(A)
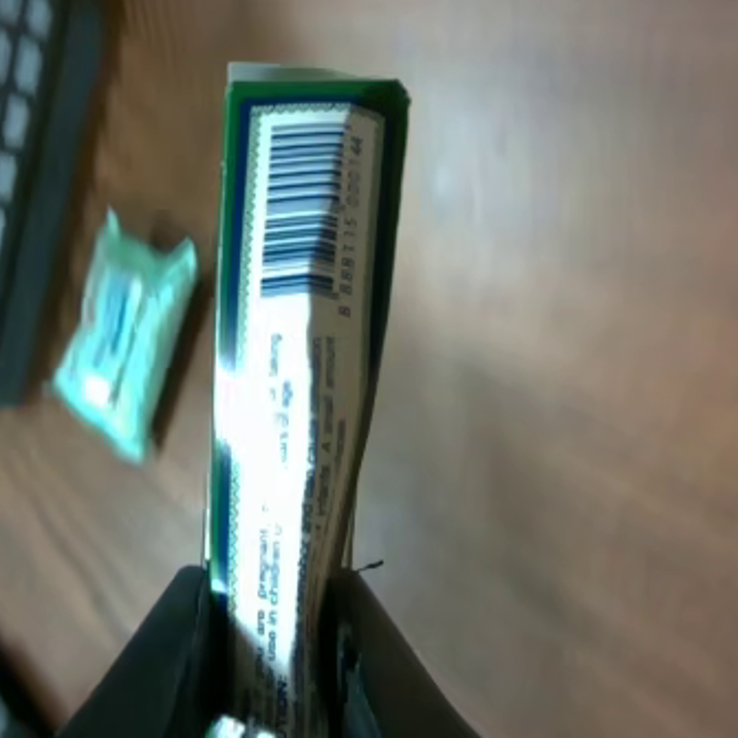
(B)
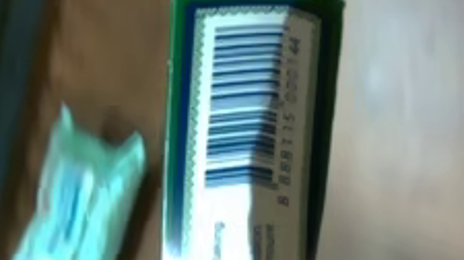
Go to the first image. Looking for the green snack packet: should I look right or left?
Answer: left
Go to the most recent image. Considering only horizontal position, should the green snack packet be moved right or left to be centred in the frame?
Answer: right
